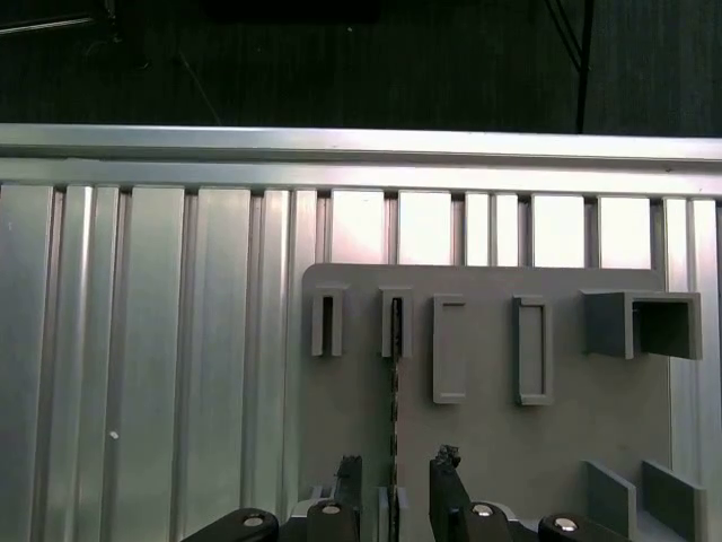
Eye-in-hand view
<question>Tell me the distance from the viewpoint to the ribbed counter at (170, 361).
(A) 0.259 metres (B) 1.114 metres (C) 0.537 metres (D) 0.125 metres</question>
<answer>A</answer>
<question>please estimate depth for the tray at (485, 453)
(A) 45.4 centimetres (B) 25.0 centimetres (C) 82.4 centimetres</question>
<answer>B</answer>
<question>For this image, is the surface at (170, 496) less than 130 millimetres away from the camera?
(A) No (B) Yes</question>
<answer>A</answer>
